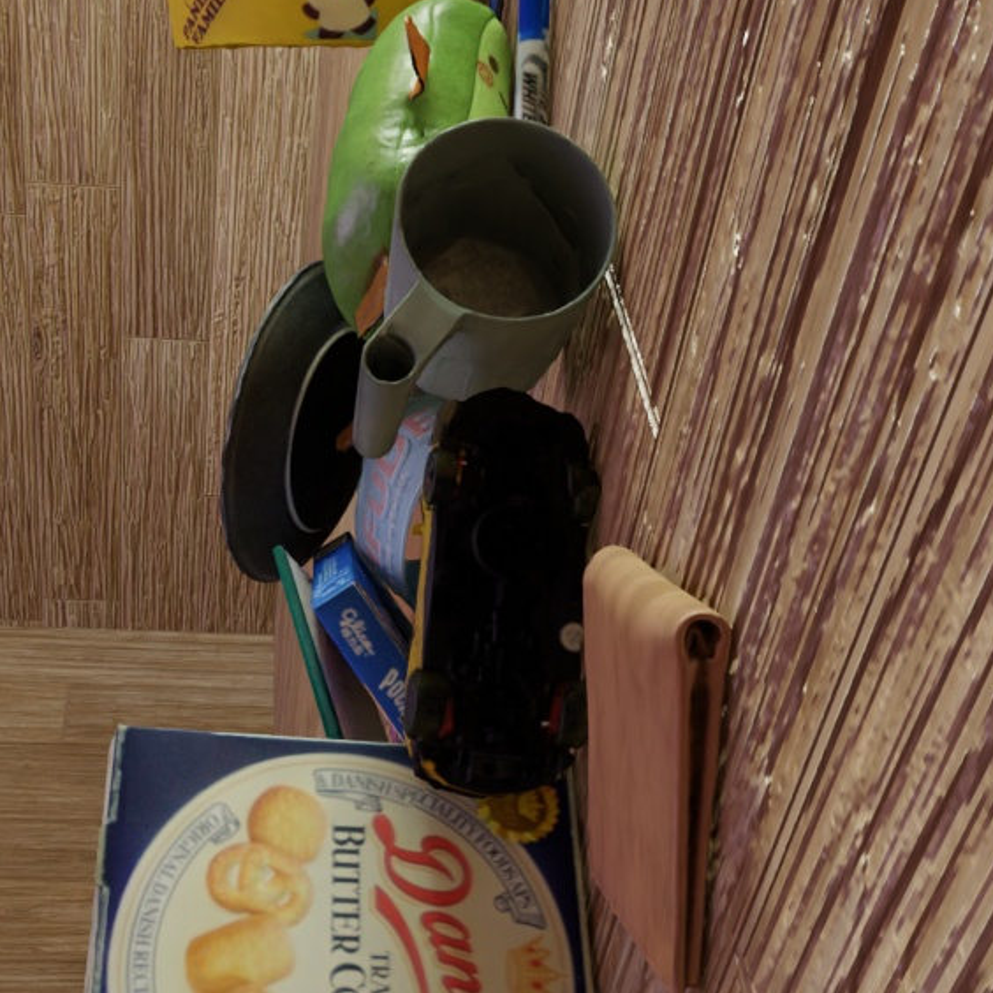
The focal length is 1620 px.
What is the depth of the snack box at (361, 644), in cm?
81.9
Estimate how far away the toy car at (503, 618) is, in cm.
61.5
